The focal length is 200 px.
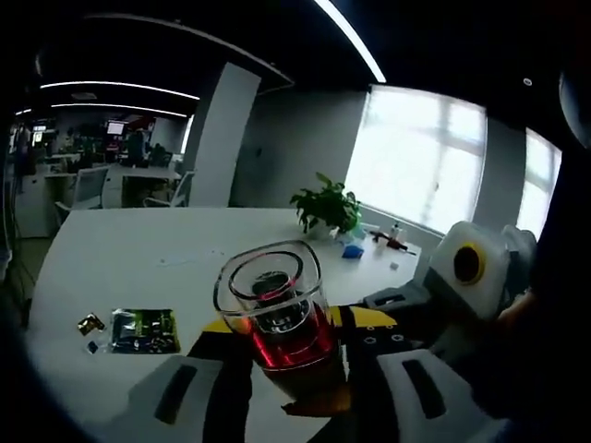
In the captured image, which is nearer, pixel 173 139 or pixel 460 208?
pixel 460 208

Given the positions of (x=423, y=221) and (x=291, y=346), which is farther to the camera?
(x=423, y=221)

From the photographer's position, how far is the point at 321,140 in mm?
2890

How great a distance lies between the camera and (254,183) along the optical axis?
12.463 feet

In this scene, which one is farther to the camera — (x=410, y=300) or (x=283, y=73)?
(x=283, y=73)

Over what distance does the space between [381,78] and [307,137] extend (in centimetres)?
157.4

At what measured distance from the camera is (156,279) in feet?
1.360

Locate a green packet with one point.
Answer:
(143,329)

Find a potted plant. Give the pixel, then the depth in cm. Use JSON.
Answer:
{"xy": [328, 208], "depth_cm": 107.5}

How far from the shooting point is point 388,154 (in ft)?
7.627

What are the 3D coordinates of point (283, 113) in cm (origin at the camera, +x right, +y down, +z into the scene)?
(-28.8, -208.3, 335.2)

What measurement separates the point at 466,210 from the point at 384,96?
1.945 meters

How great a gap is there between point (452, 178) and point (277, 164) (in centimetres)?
283.7

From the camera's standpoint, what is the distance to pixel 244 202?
399.6cm

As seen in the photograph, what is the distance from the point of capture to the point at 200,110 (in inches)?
100.52

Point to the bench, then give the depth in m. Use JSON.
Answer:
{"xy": [138, 250], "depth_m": 0.492}

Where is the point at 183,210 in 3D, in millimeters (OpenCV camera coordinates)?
(-655, -60, 974)

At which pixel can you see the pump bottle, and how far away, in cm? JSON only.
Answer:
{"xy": [277, 323], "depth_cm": 7.2}

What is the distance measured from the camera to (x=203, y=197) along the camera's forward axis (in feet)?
9.465

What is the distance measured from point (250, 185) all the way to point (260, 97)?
2.097 metres

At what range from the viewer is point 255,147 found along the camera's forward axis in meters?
3.786
